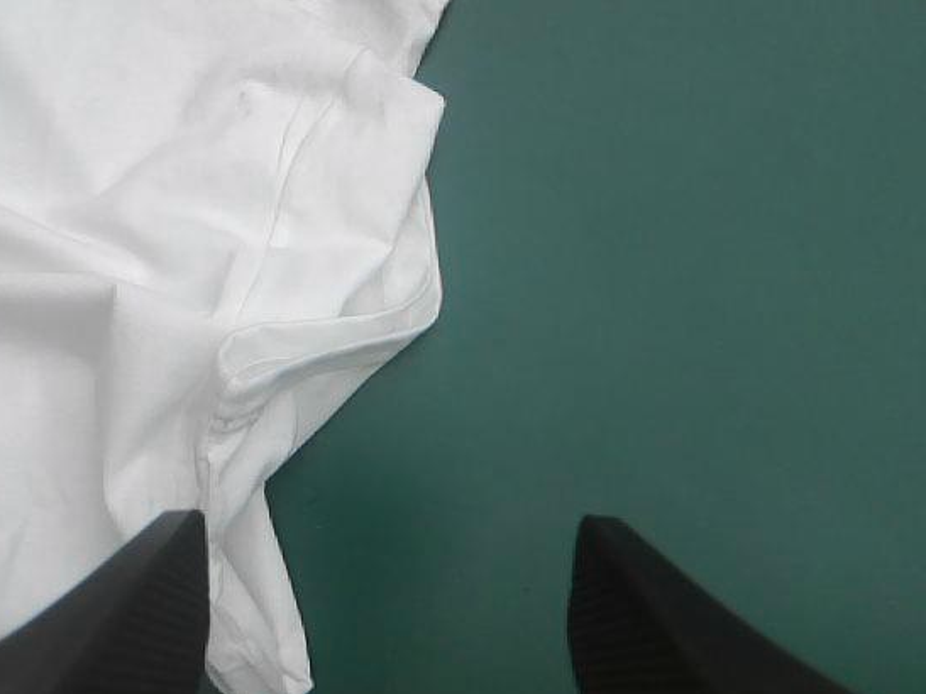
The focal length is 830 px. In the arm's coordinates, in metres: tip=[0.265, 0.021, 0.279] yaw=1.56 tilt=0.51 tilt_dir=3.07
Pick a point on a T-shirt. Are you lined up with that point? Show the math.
T-shirt: pixel (137, 222)
Spot straight below the gripper: (367, 511)
Error right in the picture ≈ -0.088 m
Error up in the picture ≈ 0.106 m
Picture right, in the arm's axes = (cos(yaw), sin(yaw)) = (cos(1.56), sin(1.56)) = (0.011, 1.000)
Picture up, in the arm's axes = (-sin(yaw), cos(yaw)) = (-1.000, 0.011)
Move = error right · picture right + error up · picture up = -0.088 · (0.011, 1.000) + 0.106 · (-1.000, 0.011) = (-0.107, -0.087) m
Goal = tip + move = (0.265, 0.021) + (-0.107, -0.087) = (0.158, -0.066) m
Length of the move = √((-0.107)² + (-0.087)²) = 0.138 m
Lined up (within 0.02 m)? 0.138 ≥ 0.02, so no
